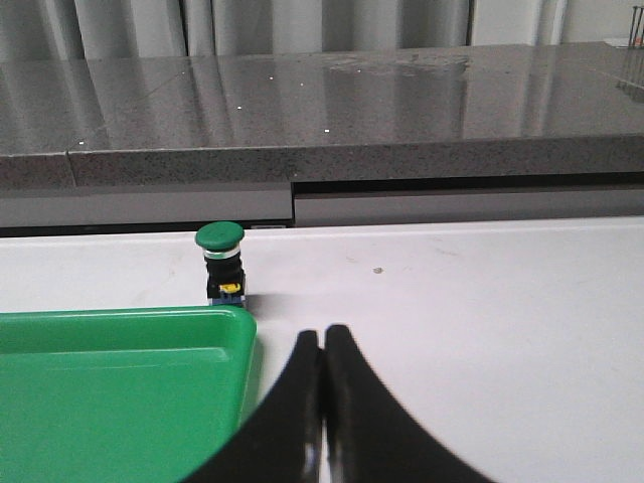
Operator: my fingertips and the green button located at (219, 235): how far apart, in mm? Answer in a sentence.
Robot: The distance separating the green button located at (219, 235) from the fingertips is 284 millimeters.
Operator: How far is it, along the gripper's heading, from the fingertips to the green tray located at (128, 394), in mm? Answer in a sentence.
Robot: Only counting the approach direction, the green tray located at (128, 394) is forward of the fingertip plane by 187 millimeters.
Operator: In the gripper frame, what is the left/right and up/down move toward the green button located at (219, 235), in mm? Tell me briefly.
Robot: The gripper should go 82 millimeters left and 69 millimeters down.
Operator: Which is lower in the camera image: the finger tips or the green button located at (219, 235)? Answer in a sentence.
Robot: In the camera image, the finger tips appear lower than the green button located at (219, 235).
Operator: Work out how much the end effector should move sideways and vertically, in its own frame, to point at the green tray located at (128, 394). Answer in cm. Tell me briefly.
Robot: Shift 13.7 centimeters left and 15.9 centimeters down.
